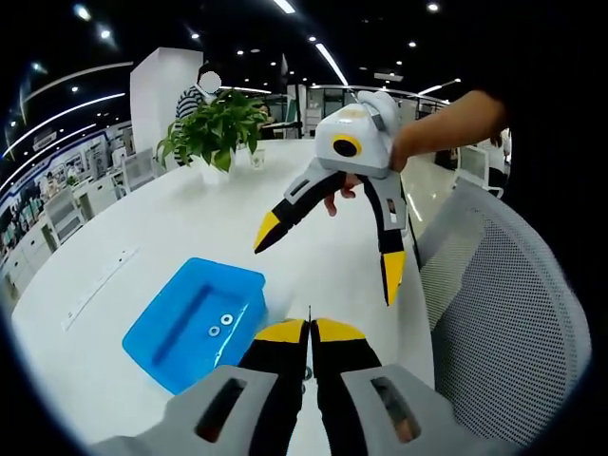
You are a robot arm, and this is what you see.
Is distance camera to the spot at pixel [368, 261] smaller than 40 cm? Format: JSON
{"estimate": true}
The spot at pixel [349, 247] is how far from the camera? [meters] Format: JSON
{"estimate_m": 0.354}
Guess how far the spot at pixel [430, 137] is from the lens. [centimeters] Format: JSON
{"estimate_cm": 21.6}
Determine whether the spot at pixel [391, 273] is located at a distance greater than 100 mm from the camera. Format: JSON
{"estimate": true}
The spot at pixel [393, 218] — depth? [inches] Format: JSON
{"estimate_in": 7.2}
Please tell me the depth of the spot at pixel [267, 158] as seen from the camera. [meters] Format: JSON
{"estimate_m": 1.013}
